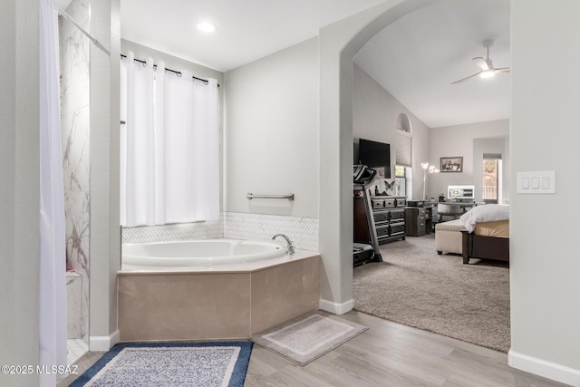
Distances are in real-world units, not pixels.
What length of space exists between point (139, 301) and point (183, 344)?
42cm

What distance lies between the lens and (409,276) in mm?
4020

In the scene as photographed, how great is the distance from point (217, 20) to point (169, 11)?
1.25 ft

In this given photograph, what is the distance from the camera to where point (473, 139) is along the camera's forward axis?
339 inches

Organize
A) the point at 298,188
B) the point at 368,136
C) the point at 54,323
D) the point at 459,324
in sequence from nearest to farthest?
the point at 54,323, the point at 459,324, the point at 298,188, the point at 368,136

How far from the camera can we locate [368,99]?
20.1 ft

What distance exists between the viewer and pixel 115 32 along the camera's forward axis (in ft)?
7.34

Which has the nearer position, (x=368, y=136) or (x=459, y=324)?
(x=459, y=324)

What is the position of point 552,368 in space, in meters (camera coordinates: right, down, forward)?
(1.42, 0.95, 1.81)

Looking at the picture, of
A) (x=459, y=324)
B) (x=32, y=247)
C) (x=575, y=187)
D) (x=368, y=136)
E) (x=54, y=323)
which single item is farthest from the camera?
(x=368, y=136)

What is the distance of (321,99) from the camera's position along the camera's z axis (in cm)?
293

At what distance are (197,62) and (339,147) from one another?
2.02 metres

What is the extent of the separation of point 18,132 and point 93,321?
155 cm

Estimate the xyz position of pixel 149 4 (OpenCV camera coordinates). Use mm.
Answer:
(-1081, -1462, 2574)

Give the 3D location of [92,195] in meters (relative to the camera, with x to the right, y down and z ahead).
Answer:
(-1.29, 0.01, 2.18)

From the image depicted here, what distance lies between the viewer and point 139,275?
2.25 m

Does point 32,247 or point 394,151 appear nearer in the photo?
point 32,247

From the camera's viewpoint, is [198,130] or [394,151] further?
[394,151]

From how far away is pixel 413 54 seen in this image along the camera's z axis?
5227 millimetres

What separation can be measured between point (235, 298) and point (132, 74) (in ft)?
7.46

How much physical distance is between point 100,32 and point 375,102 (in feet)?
16.9

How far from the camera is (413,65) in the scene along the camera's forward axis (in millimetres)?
5633

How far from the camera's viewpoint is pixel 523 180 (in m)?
1.89
